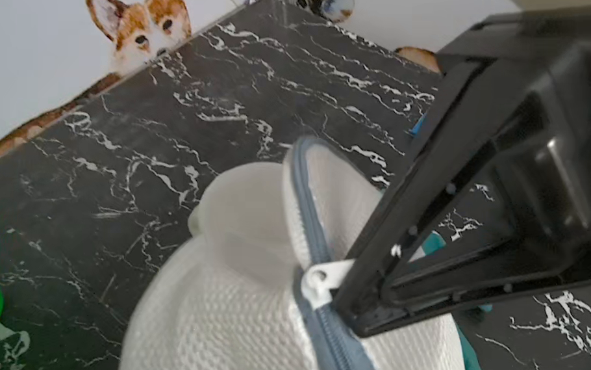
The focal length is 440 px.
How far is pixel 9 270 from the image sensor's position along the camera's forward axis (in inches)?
19.64

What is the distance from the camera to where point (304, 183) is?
0.158m

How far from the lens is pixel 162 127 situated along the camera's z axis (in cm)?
61.6

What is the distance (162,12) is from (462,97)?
66.4cm

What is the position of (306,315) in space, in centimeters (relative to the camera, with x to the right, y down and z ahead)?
(0.5, 3.7, 13.4)

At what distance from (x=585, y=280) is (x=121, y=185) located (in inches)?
20.47

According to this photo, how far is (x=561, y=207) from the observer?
113 mm

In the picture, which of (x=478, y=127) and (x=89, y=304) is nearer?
(x=478, y=127)

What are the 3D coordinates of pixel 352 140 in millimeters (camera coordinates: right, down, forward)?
(81, -56, 586)

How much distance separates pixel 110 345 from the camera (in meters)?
0.443

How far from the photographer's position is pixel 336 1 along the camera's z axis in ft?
2.619

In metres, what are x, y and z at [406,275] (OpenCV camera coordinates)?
(0.036, 0.027, 0.135)

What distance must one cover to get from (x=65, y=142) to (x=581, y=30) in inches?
23.78

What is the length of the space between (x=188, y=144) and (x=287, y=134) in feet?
0.396

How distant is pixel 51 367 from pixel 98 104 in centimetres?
32.5

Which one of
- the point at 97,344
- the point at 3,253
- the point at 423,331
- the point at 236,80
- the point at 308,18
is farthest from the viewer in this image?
the point at 308,18

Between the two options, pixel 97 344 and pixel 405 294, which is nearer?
pixel 405 294

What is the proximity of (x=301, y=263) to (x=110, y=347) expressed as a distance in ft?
1.169

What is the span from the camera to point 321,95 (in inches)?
25.44

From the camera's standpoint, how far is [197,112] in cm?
63.0

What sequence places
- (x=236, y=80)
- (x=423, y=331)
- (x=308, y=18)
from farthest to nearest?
(x=308, y=18) > (x=236, y=80) > (x=423, y=331)

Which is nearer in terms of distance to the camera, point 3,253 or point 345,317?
point 345,317

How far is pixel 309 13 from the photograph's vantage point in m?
0.779
